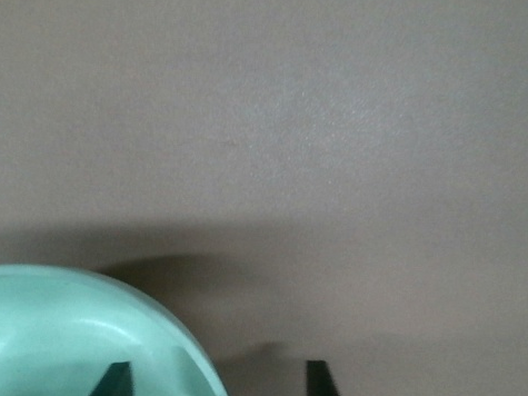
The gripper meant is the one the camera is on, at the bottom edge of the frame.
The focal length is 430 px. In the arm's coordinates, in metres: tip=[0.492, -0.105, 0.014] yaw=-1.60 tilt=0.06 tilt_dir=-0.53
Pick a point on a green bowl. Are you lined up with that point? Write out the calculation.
Green bowl: pixel (1, 348)
Spot straight below the gripper: (219, 379)
Offset right in the picture: about -0.089 m
Offset up in the picture: about 0.008 m
Picture right, in the arm's axes = (cos(yaw), sin(yaw)) = (cos(-1.60), sin(-1.60)) = (-0.029, -1.000)
Picture up, in the arm's axes = (-sin(yaw), cos(yaw)) = (1.000, -0.029)
Move = offset right * picture right + offset up * picture up = -0.089 * (-0.029, -1.000) + 0.008 * (1.000, -0.029) = (0.011, 0.089) m
Target = tip + move = (0.492, -0.105) + (0.011, 0.089) = (0.503, -0.016) m
Distance to move = sqrt(0.011^2 + 0.089^2) = 0.090 m
Lined up (within 0.02 m)? 0.090 >= 0.02, so no
